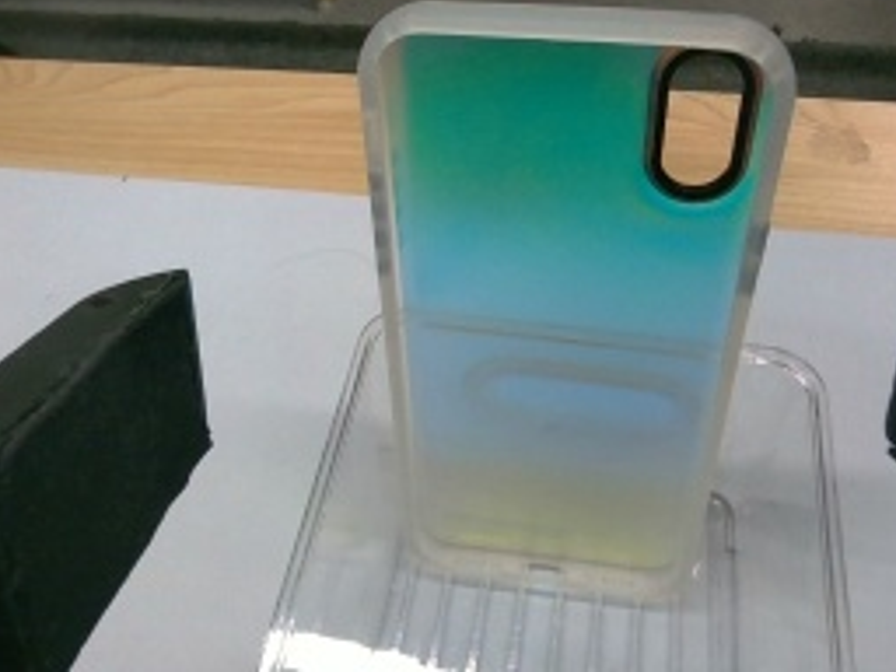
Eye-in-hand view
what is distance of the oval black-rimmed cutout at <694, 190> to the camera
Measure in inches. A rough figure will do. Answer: It's 6 in away.
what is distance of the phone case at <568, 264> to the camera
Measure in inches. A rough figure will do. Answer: It's 6 in away.
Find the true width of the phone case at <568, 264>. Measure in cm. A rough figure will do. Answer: Around 7 cm, I'd say.
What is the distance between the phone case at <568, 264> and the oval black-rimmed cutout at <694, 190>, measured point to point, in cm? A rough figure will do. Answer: They're about 3 cm apart.
